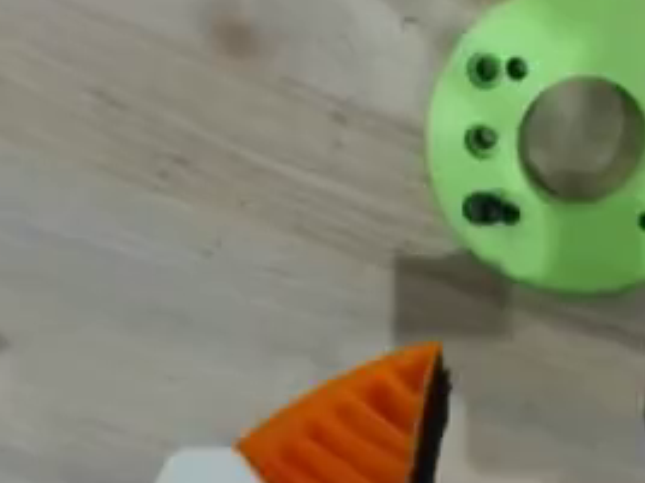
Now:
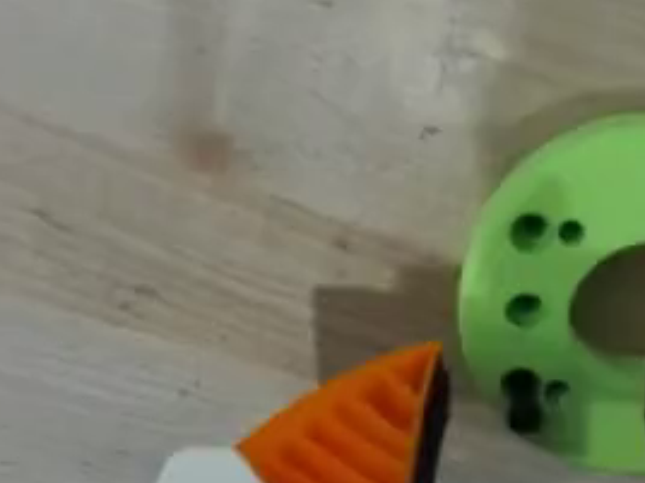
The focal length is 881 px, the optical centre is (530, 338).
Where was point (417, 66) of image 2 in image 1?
out of view
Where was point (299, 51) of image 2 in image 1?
out of view
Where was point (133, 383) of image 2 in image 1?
[166, 244]
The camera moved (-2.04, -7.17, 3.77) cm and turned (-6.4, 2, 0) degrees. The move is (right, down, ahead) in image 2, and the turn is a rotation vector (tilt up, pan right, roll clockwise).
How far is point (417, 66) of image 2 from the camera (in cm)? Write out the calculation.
Same point in image 1: out of view, so can't triangulate
Estimated depth: about 19.8 cm
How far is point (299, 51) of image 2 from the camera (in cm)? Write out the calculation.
Same point in image 1: out of view, so can't triangulate
Estimated depth: about 19.6 cm
